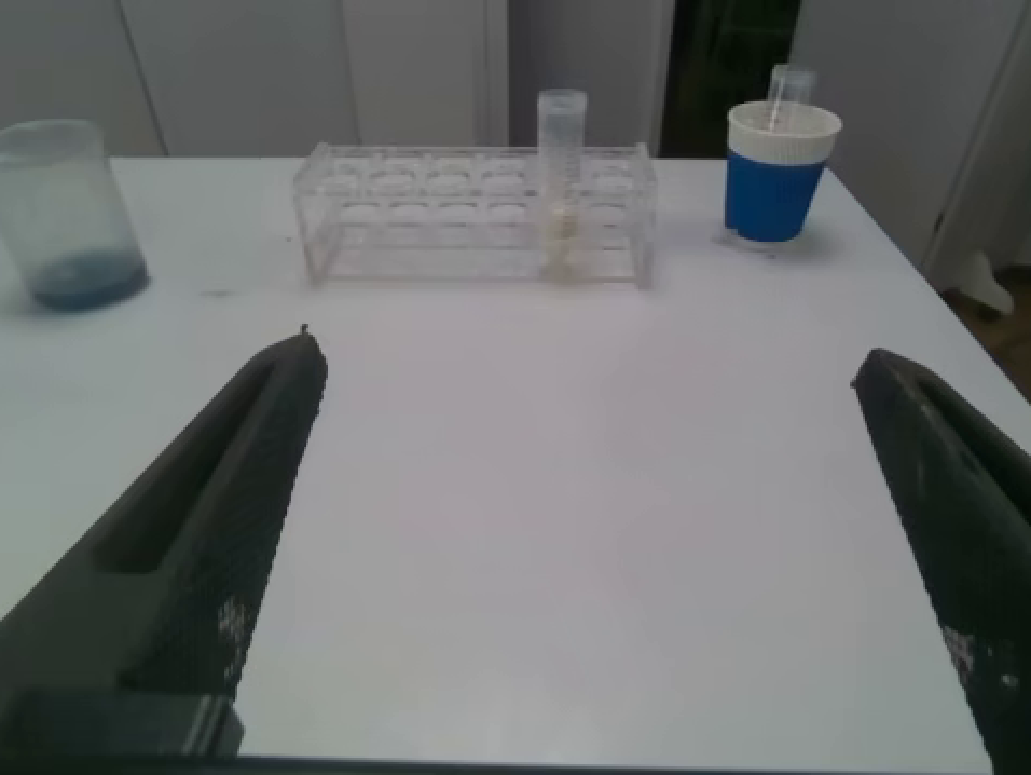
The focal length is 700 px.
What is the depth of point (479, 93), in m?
1.06
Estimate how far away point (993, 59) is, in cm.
132.4
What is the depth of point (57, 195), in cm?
41.7
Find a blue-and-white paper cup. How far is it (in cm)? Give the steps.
Location: (775, 158)
Opposite edges: (727, 170), (819, 174)
Apparent size = √((819 − 727)² + (174 − 170)²) = 92 px
True size ≈ 6.4 cm
Depth = focal length × true size / apparent size = 700 × 6.4 / 92 = 48.7 cm
